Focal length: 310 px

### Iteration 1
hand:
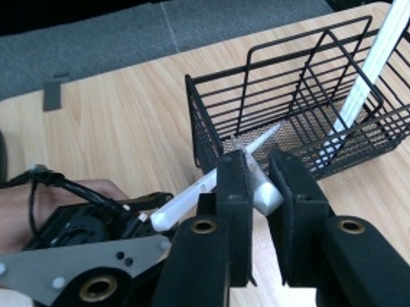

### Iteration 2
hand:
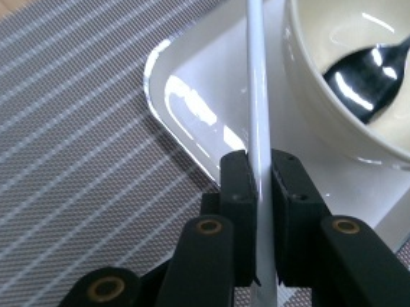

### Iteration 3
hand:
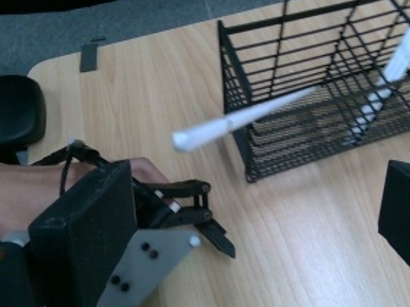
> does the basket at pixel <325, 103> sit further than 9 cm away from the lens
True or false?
true
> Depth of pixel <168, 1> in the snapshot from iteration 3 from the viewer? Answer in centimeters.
about 143.5 cm
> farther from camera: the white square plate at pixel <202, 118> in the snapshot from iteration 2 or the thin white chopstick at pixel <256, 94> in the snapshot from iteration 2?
the white square plate
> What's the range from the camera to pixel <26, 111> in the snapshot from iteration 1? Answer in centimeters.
about 39.5 cm
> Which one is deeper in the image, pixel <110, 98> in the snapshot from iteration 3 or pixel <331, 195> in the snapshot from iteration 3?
pixel <110, 98> in the snapshot from iteration 3
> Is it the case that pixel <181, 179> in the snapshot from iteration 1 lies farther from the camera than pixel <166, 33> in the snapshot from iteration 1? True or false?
false
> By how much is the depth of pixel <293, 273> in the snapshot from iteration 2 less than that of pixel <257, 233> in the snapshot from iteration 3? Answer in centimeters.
20.6 cm
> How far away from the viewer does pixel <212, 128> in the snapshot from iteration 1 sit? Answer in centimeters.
about 19.7 cm
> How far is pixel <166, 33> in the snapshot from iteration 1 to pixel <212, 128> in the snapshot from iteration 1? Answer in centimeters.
about 131.8 cm
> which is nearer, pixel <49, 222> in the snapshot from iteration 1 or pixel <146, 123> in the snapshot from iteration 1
pixel <49, 222> in the snapshot from iteration 1
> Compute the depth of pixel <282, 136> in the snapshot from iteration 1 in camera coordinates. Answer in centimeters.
about 35.5 cm
